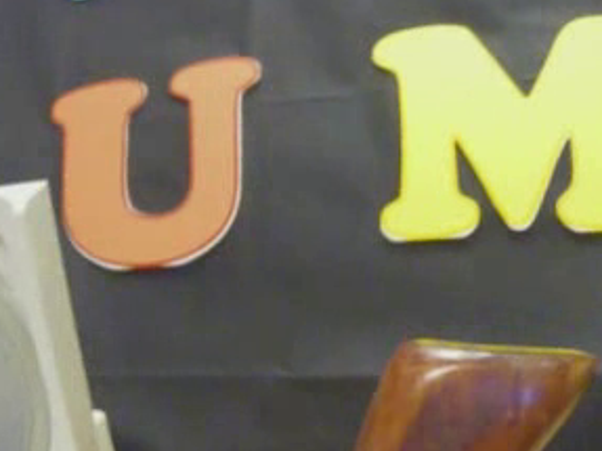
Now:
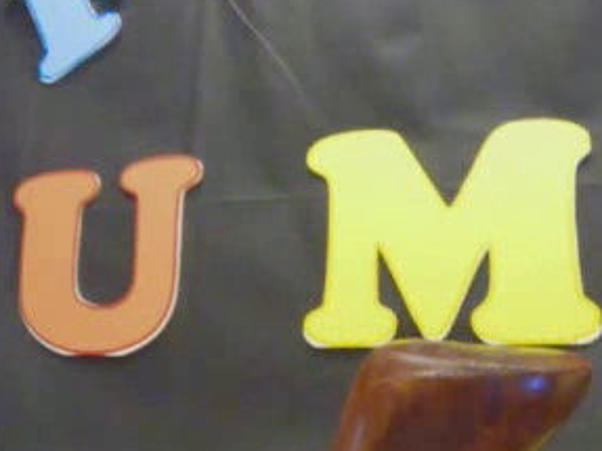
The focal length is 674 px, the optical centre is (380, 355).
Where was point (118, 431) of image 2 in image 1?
[180, 345]
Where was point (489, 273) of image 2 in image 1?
[572, 161]
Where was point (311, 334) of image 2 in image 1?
[389, 227]
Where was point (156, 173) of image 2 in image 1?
[209, 75]
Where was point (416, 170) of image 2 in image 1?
[489, 63]
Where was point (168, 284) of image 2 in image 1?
[230, 186]
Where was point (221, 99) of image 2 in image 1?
[274, 1]
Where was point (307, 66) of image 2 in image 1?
out of view
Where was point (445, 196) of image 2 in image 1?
[521, 86]
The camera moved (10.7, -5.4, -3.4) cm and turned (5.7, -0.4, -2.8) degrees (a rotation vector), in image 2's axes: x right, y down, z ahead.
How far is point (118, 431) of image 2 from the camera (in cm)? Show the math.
Match in image 1: (180, 345)
Lens distortion: too large to triangulate
Depth ≈ 83.3 cm
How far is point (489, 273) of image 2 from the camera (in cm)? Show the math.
Match in image 1: (572, 161)
Lens distortion: too large to triangulate
Depth ≈ 76.2 cm
